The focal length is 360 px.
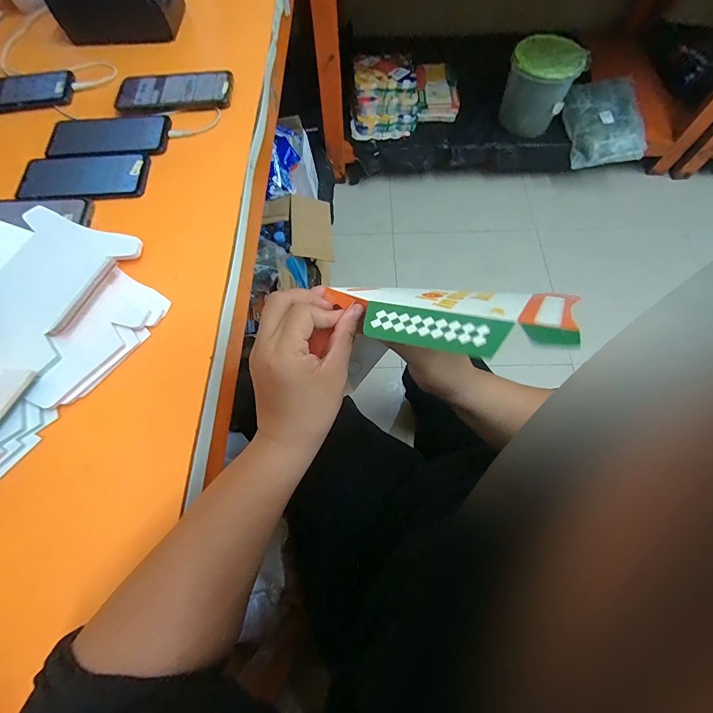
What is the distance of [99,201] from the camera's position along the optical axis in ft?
1.514

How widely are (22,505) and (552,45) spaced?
179.5 centimetres

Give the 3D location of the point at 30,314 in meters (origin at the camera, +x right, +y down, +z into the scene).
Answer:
(-0.358, -0.047, 0.390)

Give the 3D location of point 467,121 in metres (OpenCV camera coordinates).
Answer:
(0.442, -0.937, 1.418)

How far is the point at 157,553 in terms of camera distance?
0.773 feet

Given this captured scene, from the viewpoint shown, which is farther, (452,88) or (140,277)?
(452,88)

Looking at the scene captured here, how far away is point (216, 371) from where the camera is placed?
381mm

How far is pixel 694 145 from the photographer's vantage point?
139.4 centimetres

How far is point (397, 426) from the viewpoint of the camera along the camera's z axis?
2.394 feet

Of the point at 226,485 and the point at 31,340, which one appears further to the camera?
the point at 31,340

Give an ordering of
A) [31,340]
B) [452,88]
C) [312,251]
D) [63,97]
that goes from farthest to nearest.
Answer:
[452,88] → [312,251] → [63,97] → [31,340]

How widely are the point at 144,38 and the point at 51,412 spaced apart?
64.2cm

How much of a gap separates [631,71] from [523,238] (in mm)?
859

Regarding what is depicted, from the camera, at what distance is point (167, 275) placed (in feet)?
1.368

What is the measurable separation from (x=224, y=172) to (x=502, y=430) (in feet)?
1.579

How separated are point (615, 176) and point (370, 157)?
0.993 m

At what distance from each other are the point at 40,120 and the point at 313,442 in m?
0.646

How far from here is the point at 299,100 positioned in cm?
127.9

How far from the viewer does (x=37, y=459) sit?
13.49 inches

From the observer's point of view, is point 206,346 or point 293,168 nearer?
point 206,346

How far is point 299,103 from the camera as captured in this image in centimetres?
129.3

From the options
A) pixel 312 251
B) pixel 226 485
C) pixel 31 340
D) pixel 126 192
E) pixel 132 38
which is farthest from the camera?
pixel 312 251

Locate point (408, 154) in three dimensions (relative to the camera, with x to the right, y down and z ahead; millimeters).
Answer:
(214, -839, 1474)
